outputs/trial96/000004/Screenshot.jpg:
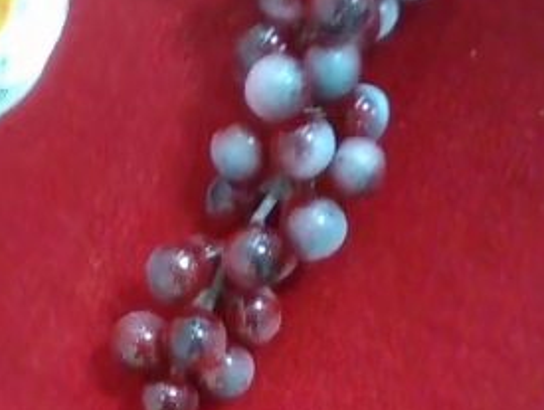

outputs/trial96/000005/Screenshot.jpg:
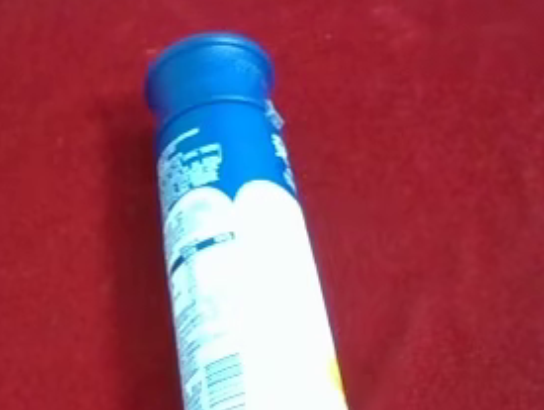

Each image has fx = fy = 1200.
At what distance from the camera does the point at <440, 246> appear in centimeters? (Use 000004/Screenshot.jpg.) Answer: around 37.7 cm
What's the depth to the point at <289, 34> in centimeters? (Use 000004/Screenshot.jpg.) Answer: around 34.9 cm
